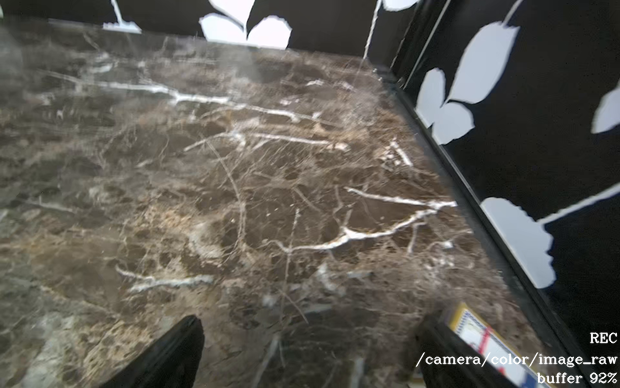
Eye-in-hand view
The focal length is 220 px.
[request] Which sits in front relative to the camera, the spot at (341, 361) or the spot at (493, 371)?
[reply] The spot at (493, 371).
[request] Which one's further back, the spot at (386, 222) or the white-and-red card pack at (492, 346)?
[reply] The spot at (386, 222).
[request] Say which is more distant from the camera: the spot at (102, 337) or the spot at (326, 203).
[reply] The spot at (326, 203).
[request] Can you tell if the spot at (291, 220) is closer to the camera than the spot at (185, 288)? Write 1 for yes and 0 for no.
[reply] 0
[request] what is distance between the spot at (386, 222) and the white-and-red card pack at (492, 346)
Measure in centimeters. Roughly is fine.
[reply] 10 cm.
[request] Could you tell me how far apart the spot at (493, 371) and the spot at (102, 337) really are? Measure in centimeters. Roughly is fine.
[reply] 18 cm.
